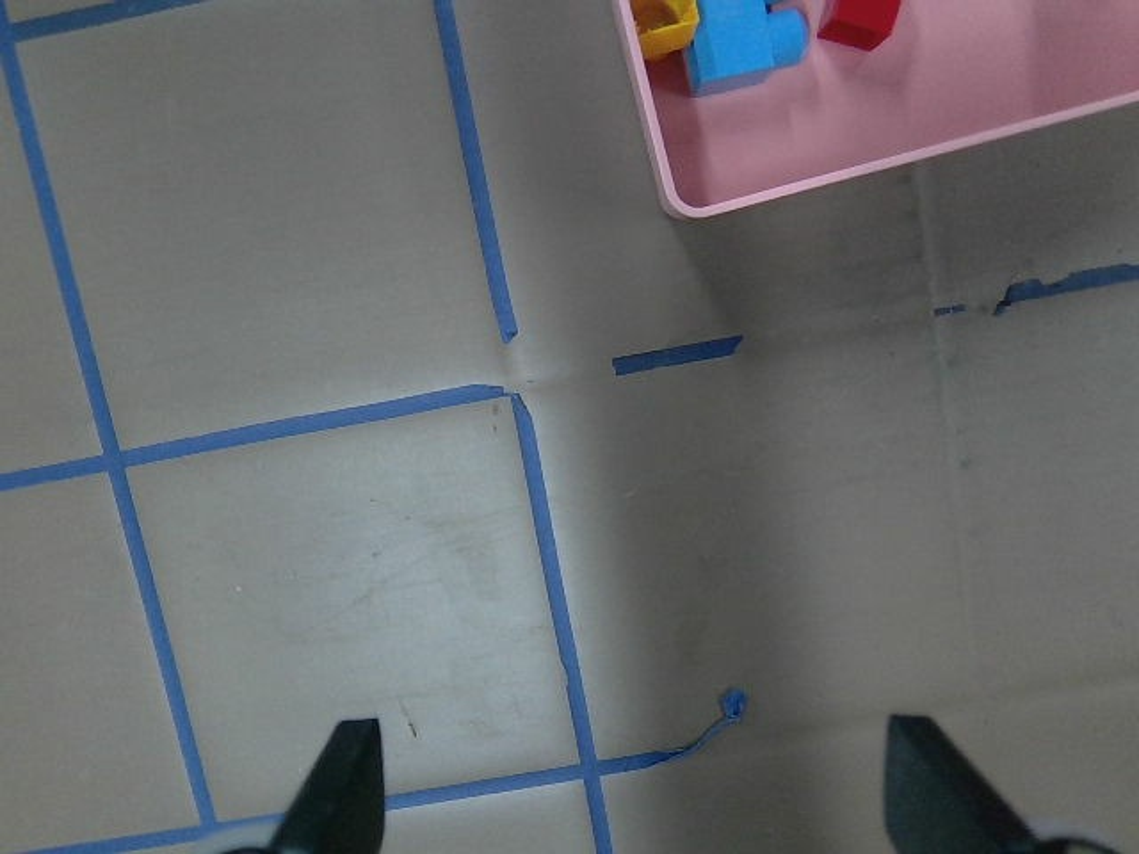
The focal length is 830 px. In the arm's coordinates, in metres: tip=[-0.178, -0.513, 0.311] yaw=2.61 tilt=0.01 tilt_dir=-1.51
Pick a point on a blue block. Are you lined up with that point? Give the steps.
Blue block: at (744, 40)
Going straight down, the gripper lands at: (604, 473)
Error right in the image ≈ 0.072 m
Error up in the image ≈ 0.222 m
Image right, in the arm's axes = (cos(yaw), sin(yaw)) = (cos(2.61), sin(2.61)) = (-0.862, 0.507)
Image up, in the arm's axes = (-sin(yaw), cos(yaw)) = (-0.507, -0.862)
Move = error right × image right + error up × image up = 0.072 × (-0.862, 0.507) + 0.222 × (-0.507, -0.862) = (-0.175, -0.155) m
Goal = tip + move = (-0.178, -0.513) + (-0.175, -0.155) = (-0.353, -0.668) m
Distance to move = √((-0.175)² + (-0.155)²) = 0.234 m
Lined up (within 0.02 m)? 0.234 ≥ 0.02, so no
